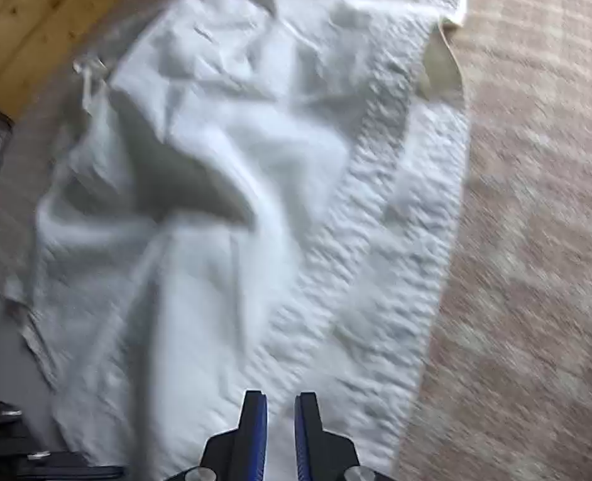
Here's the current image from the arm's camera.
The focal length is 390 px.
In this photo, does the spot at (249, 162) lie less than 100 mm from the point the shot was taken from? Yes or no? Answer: no
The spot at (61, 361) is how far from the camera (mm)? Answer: 207 mm.
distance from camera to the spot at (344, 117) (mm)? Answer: 196 mm or so.
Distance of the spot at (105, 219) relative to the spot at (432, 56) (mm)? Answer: Roughly 212 mm.
